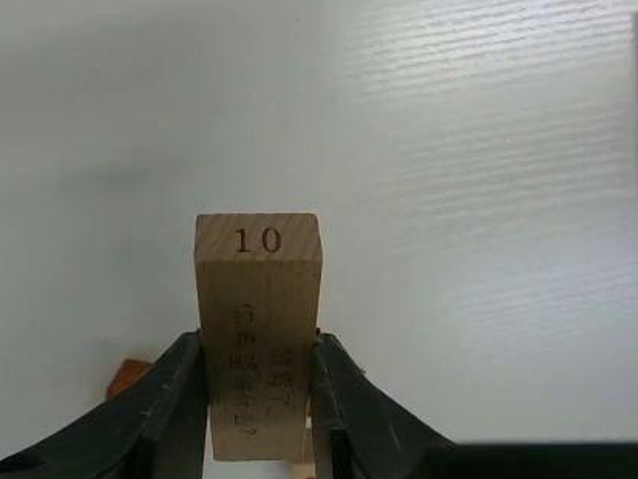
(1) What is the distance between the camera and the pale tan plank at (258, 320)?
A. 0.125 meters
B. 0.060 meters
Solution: A
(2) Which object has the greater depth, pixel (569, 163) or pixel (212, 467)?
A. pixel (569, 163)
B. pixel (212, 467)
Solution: B
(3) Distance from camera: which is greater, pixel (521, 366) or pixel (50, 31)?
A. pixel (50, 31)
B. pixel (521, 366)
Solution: B
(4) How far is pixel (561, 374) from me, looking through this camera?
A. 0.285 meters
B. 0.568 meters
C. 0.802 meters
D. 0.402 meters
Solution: A
